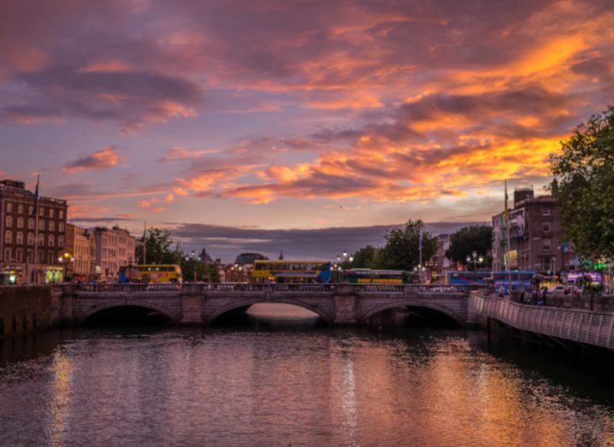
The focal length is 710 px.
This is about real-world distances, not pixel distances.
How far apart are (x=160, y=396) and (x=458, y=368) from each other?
2311 cm

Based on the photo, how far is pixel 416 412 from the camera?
38875mm

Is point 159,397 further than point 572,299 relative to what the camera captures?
No

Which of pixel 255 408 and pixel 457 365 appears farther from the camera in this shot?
pixel 457 365

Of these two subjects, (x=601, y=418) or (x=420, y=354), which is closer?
(x=601, y=418)

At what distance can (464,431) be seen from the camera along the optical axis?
1371 inches

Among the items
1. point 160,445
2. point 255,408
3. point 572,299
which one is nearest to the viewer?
point 160,445

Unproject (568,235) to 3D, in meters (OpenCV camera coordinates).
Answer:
(21.09, 0.97, 57.50)

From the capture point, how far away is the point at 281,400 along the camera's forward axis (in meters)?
41.7

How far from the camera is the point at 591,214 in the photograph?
54.3 meters

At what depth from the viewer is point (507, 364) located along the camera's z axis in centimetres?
5541

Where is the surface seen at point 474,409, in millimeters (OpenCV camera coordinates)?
(9271, 10338, 39500)

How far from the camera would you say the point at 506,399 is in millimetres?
41969

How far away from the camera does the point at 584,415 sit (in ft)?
122

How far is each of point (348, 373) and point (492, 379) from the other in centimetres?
1006

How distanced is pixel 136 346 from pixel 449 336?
1326 inches

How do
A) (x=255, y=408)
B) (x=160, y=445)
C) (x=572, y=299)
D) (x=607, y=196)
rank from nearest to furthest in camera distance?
(x=160, y=445) → (x=255, y=408) → (x=607, y=196) → (x=572, y=299)

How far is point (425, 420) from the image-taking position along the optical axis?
3697 centimetres

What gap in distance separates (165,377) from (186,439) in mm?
16863

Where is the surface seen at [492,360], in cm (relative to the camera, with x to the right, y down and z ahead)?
(1511, 1116, 5812)

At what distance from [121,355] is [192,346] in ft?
26.8

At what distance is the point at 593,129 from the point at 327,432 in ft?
123
